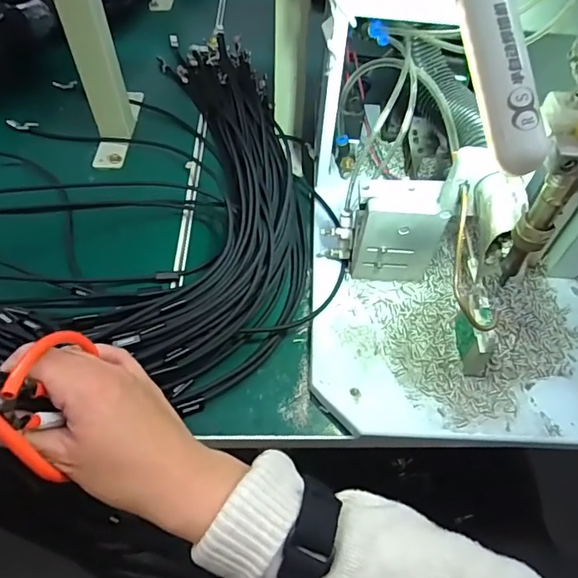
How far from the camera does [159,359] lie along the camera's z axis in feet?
1.20

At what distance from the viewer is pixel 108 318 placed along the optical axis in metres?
0.40

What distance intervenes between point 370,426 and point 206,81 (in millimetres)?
443

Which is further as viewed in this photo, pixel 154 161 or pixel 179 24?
pixel 179 24

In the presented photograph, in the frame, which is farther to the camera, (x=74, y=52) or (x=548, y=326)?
(x=74, y=52)

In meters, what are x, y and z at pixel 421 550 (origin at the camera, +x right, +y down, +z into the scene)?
(0.069, 0.136, 0.264)

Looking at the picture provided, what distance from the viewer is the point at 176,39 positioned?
2.163ft

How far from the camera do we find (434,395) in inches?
14.41

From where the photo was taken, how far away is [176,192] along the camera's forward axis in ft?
1.66

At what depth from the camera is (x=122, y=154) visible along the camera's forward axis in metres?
0.53

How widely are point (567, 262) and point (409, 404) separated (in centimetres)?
19.9

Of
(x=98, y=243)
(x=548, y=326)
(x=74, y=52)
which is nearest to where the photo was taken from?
(x=548, y=326)

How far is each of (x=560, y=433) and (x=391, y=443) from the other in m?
0.12

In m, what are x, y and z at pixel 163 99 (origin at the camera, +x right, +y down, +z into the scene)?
(-0.148, -0.223, 0.591)

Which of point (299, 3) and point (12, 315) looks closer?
point (12, 315)

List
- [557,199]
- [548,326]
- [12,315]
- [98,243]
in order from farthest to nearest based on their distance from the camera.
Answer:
1. [98,243]
2. [548,326]
3. [12,315]
4. [557,199]

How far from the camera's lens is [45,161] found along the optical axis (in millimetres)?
526

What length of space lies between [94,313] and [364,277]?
0.22 m

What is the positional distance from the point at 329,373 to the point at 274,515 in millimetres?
129

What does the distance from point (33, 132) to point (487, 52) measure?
50.6 cm

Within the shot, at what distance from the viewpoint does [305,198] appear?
499 millimetres

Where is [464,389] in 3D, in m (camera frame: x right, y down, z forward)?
(0.130, 0.075, 0.368)

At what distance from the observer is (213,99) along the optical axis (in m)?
0.57
